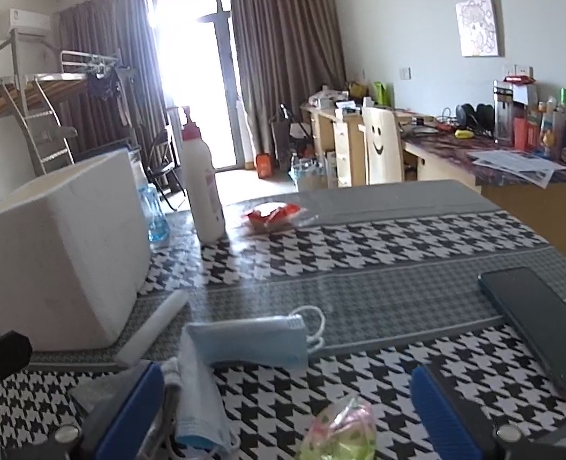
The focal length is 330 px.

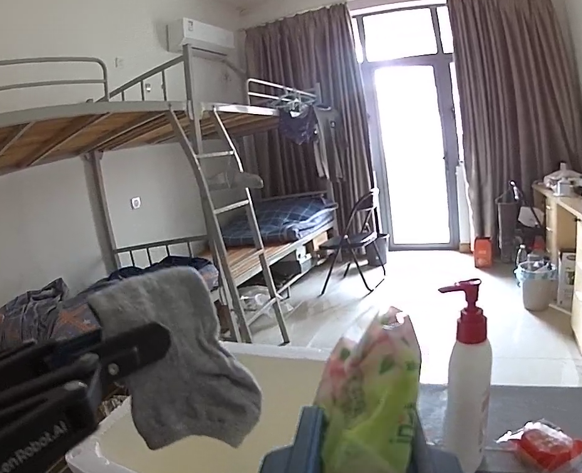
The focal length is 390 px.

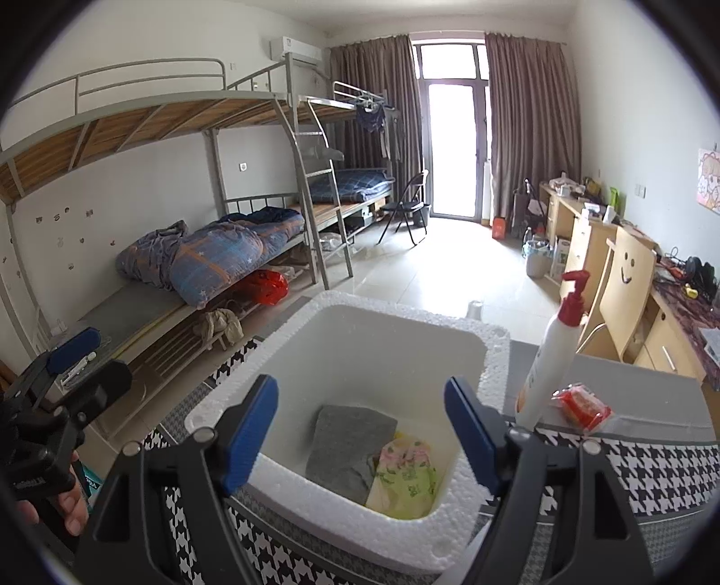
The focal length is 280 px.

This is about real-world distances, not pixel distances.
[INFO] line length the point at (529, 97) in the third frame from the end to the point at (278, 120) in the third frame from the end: 2.661 meters.
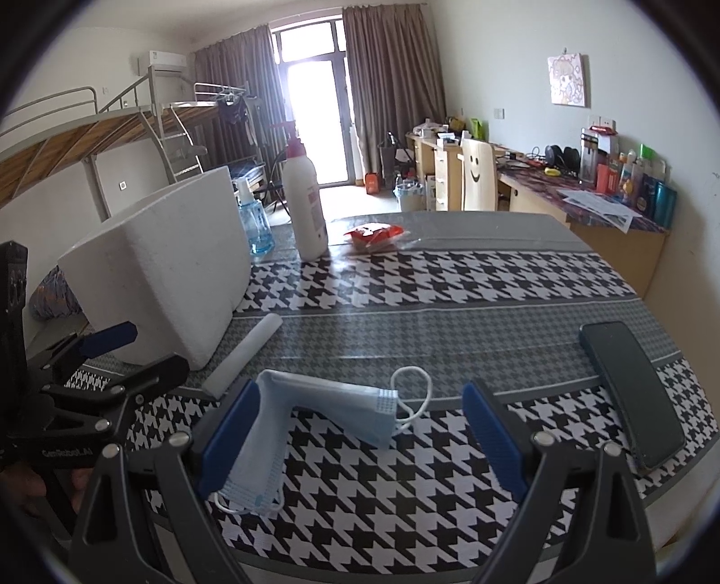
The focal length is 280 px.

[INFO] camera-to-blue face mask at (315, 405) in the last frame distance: 0.176 meters.
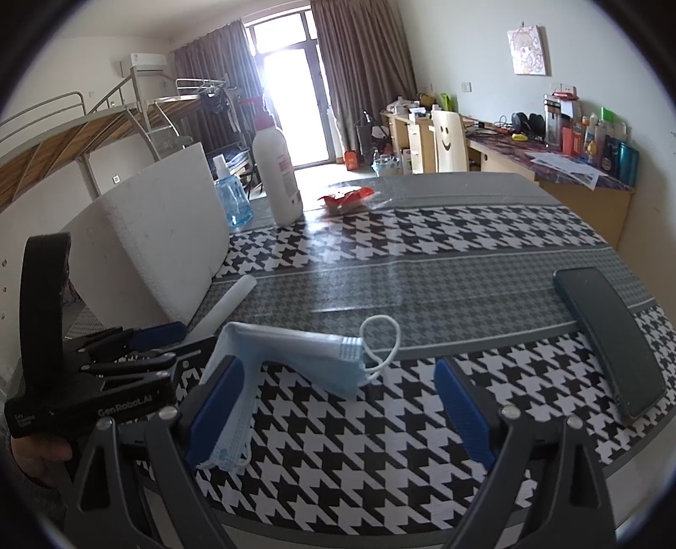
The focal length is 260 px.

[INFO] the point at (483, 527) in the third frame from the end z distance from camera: 0.181 meters.
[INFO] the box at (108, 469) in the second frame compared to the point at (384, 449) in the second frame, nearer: The point at (384, 449) in the second frame.
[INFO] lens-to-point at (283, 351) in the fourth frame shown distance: 0.248 meters.
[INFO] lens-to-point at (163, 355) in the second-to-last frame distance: 0.222 meters.
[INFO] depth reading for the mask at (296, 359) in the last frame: 0.158 meters.
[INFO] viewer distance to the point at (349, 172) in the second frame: 3.785 meters.
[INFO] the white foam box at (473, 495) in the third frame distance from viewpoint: 0.096 meters.
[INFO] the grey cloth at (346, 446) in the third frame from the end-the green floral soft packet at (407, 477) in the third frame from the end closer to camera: The green floral soft packet.
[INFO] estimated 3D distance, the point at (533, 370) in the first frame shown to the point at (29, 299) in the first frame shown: 0.450 meters.
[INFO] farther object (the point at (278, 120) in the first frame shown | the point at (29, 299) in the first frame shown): The point at (278, 120) in the first frame shown.
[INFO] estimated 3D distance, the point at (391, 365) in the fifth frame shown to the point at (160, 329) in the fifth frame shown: 0.189 meters.
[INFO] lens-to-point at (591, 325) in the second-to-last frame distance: 0.201 meters.
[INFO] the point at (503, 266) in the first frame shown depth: 0.318 meters.
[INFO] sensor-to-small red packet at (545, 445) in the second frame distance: 0.270 meters.
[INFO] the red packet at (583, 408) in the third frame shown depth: 0.250 meters.
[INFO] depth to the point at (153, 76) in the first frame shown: 3.320 meters.
